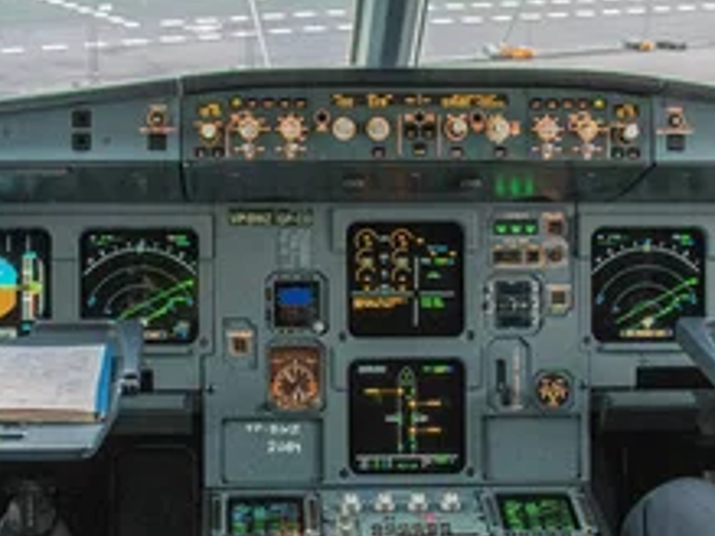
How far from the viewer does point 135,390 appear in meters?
3.13

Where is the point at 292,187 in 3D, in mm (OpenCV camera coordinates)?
(-136, -163, 3174)

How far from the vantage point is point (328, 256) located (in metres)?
3.27

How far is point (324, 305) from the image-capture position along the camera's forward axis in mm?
3266

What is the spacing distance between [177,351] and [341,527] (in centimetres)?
51

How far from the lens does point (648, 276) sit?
3359mm

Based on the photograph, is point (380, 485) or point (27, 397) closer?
point (27, 397)

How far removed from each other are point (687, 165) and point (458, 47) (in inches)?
31.0

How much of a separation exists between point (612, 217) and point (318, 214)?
25.2 inches

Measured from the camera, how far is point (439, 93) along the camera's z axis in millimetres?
3056

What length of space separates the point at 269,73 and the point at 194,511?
1063 mm

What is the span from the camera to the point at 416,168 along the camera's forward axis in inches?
121

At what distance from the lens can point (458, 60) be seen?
3497 millimetres

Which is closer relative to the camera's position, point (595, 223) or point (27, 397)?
point (27, 397)

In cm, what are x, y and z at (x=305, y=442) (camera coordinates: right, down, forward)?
(-11, 37, 326)

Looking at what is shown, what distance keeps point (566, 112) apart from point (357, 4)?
737 millimetres

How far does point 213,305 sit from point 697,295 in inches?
41.3

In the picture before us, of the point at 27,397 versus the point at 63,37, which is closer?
the point at 27,397

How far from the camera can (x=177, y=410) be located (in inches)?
128

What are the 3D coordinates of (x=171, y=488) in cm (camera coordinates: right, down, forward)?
(-43, 51, 350)

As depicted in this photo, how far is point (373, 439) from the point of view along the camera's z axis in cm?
328
